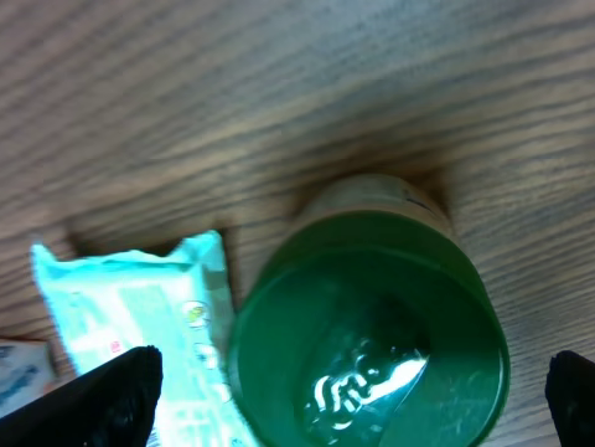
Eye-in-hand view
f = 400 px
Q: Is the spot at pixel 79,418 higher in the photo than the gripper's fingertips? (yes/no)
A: No.
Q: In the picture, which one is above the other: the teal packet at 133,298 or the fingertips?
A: In the picture, the teal packet at 133,298 is above the fingertips.
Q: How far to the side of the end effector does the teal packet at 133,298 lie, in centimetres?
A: Close to 8.6 cm left.
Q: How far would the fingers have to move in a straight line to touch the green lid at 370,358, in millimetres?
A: The fingertips are 8 mm from the green lid at 370,358.
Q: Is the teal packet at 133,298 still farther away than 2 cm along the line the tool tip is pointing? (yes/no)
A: Yes
